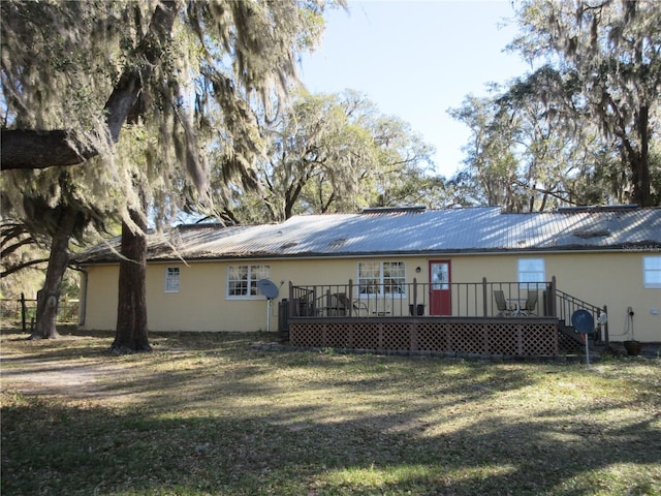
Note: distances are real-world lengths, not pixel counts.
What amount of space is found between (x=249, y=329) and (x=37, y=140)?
11.7 meters

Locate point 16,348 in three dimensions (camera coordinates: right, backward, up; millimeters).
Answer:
(-7902, -13750, -2530)

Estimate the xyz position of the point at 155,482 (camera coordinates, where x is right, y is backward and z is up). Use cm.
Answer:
(-146, -457, -195)

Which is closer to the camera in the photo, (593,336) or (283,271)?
(593,336)

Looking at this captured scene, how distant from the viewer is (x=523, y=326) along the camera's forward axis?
12133mm

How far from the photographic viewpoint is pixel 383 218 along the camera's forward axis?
19516 millimetres

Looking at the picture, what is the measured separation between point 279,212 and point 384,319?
37.1ft

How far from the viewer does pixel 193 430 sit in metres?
5.95

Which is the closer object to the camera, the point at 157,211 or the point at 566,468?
the point at 566,468

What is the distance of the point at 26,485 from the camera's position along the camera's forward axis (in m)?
4.57

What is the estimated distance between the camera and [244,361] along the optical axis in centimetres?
1159

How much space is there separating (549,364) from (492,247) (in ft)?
15.2

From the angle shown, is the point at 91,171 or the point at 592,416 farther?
the point at 91,171

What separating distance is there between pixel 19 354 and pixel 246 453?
967 centimetres

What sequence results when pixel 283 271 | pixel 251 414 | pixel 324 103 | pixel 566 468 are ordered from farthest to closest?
pixel 324 103 → pixel 283 271 → pixel 251 414 → pixel 566 468

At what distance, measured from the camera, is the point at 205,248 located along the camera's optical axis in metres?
18.4

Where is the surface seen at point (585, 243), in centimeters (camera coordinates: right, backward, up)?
(683, -1469, 12)

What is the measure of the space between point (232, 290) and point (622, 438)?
44.2 feet

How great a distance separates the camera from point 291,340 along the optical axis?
13.7 m

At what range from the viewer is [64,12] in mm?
6238

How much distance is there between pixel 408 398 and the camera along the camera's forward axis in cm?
789

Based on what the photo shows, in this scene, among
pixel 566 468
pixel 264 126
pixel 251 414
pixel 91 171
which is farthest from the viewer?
pixel 264 126

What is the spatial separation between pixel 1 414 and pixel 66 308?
22.1 meters
